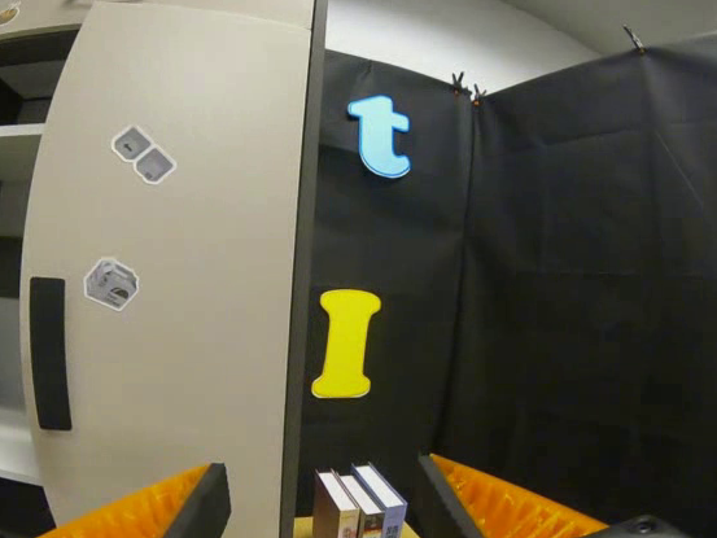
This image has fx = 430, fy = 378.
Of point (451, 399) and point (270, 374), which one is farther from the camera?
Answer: point (451, 399)
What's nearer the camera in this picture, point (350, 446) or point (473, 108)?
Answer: point (350, 446)
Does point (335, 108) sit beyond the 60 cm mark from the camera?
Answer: yes
